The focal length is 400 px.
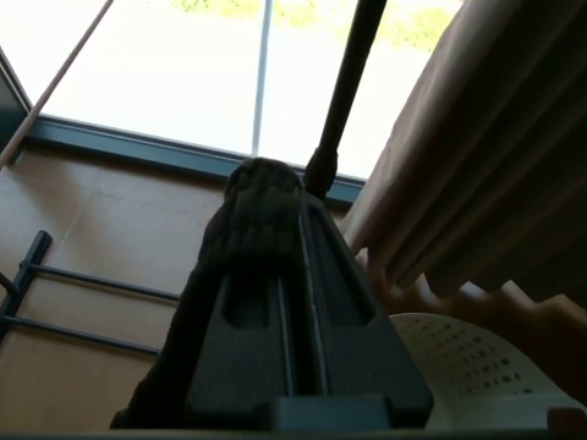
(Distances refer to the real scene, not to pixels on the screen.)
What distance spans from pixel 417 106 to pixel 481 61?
0.13 m

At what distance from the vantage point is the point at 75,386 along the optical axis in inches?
38.77

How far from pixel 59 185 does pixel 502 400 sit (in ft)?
4.71

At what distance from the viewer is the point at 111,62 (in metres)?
1.27

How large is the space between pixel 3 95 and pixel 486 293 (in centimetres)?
170.7

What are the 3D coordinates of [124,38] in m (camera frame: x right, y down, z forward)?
(-0.532, -0.572, 1.192)

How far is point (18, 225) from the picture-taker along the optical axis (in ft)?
3.91

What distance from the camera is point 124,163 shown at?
136.6 cm

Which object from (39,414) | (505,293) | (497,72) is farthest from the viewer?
(505,293)

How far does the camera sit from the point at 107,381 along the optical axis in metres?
1.01

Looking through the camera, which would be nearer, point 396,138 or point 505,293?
point 396,138

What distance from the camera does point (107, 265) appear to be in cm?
117.2

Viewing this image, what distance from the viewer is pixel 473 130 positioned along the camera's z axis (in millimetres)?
749

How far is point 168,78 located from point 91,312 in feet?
2.59

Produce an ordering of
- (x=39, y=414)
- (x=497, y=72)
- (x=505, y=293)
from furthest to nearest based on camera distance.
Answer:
(x=505, y=293), (x=39, y=414), (x=497, y=72)

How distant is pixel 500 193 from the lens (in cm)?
87.9

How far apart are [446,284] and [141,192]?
1009 millimetres

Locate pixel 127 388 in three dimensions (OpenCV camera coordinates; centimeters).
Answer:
(-44.0, 44.7, 100.7)

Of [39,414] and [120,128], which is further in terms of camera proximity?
[120,128]

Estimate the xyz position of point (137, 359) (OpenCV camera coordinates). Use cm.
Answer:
(-42.9, 38.6, 104.8)

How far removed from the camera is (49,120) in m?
1.39

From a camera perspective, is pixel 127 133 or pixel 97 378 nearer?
pixel 97 378

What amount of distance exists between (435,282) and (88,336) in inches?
39.38
